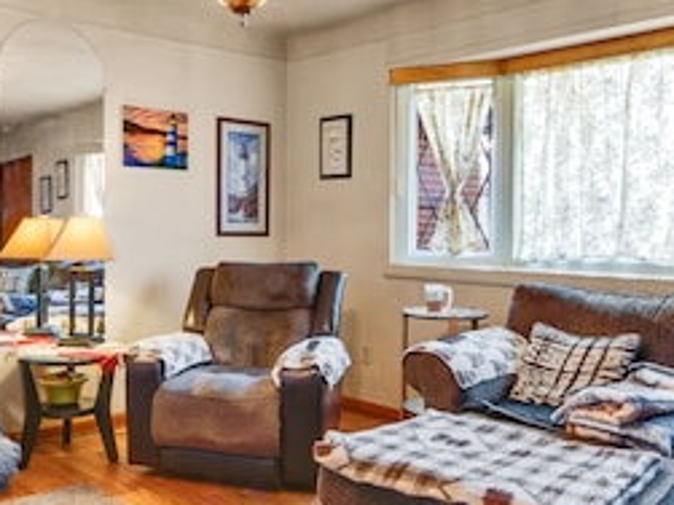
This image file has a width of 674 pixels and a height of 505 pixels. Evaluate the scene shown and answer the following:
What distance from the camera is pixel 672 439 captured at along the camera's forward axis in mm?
2510

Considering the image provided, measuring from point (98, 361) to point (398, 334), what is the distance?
182 cm

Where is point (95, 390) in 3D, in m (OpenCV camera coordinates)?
(-1.35, 0.76, 4.03)

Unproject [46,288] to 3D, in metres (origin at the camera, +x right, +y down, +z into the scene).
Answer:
(-1.56, 0.19, 3.86)

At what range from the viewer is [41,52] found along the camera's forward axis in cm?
387

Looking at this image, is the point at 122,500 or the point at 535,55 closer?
the point at 122,500

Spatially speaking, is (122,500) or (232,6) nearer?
(232,6)

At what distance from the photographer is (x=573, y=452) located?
7.53ft

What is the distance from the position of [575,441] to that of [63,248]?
8.24 ft

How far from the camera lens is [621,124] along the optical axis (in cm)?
387

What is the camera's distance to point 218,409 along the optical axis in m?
3.35

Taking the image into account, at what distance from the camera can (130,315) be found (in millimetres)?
4261

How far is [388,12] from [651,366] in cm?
260

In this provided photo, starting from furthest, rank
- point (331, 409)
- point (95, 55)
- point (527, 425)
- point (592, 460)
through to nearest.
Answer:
1. point (95, 55)
2. point (331, 409)
3. point (527, 425)
4. point (592, 460)

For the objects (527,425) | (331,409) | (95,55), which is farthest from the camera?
(95,55)

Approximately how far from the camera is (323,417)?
3351mm

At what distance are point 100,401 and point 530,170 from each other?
2549mm

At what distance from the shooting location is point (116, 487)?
3.28 m

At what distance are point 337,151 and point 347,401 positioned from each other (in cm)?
158

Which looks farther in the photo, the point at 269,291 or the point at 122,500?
the point at 269,291

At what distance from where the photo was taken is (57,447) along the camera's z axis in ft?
12.5

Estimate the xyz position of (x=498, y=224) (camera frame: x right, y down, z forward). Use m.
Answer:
(0.85, -0.16, 4.29)

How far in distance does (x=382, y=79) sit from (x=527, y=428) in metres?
2.58
